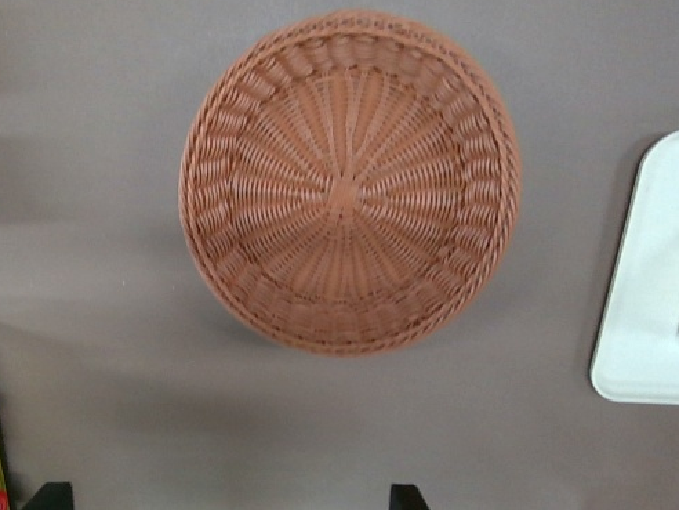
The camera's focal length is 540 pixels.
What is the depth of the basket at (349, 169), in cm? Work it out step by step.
Real span ≈ 29.0 cm
Opposite edges: (295, 347), (404, 19)
Span in pixels = √((404 - 295)² + (347 - 19)²) = 346 px
Distance = focal length × real span / span in pixels = 540 × 29.0 / 346 = 45.3 cm
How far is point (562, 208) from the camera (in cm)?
50.2
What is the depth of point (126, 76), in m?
0.499
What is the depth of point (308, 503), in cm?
64.7
